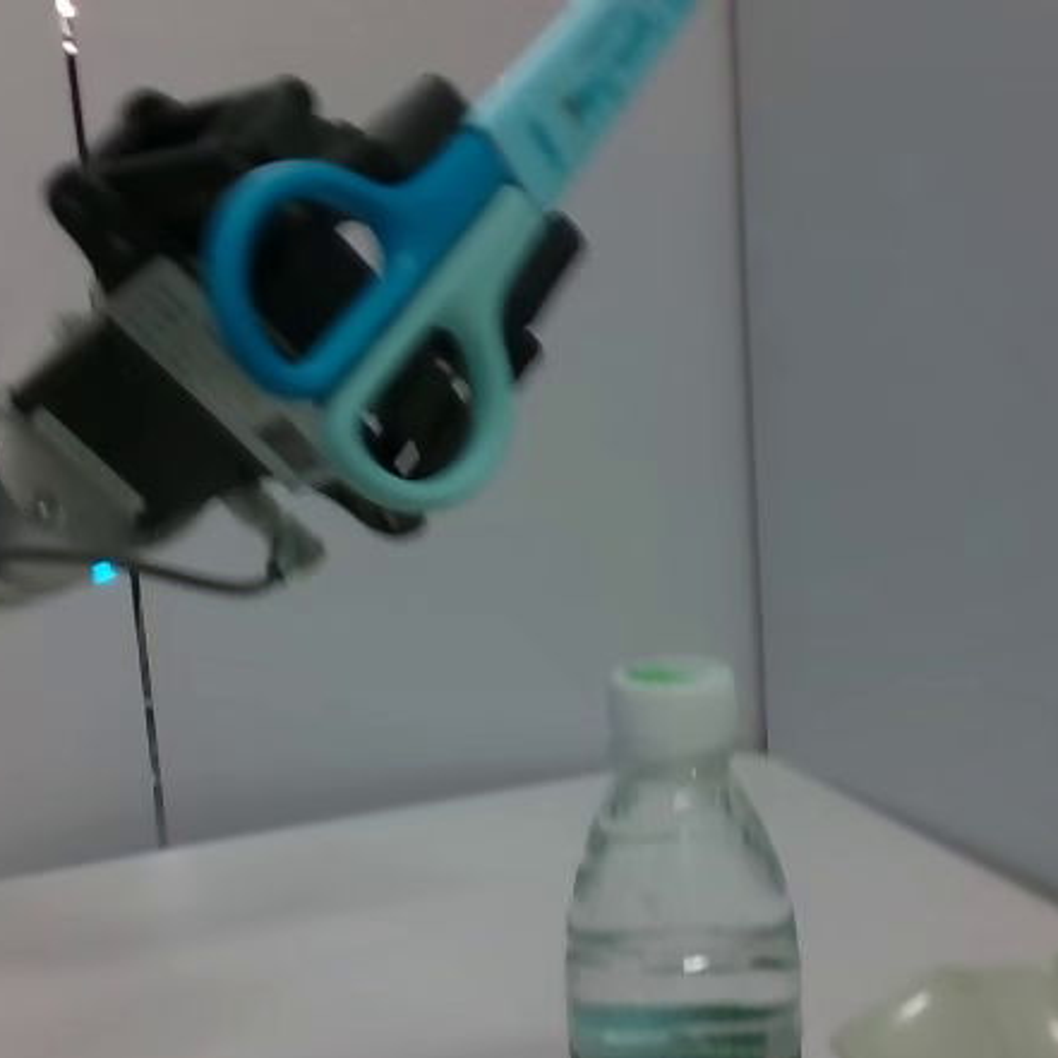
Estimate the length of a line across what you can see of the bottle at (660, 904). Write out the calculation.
Real size ≈ 5.4 cm
Edges: (572, 904), (790, 904)
Size in pixels = 790 − 572 = 218 px
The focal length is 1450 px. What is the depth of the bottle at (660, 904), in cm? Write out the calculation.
Distance = focal length × real size ÷ size in pixels = 1450 × 5.4 ÷ 218 = 35.9 cm
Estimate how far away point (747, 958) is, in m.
0.351
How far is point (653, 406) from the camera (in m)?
0.817
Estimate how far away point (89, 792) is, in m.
0.773
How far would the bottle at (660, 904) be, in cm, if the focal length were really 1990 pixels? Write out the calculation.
Distance = focal length × real size ÷ size in pixels = 1990 × 5.4 ÷ 218 = 49.3 cm
